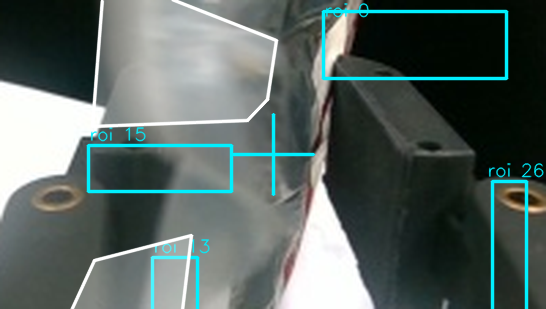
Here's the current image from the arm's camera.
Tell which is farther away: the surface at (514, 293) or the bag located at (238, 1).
The bag located at (238, 1), I'd say.
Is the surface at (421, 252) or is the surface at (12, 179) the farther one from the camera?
The surface at (12, 179) is the farther one.
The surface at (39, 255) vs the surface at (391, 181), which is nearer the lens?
Pretty sure it's the surface at (39, 255).
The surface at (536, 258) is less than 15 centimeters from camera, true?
Yep.
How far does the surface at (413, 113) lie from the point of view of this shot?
Looks like 9.4 centimeters.
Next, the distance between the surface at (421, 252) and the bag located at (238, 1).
4.6 centimeters
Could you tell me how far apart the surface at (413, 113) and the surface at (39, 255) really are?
~5.9 centimeters
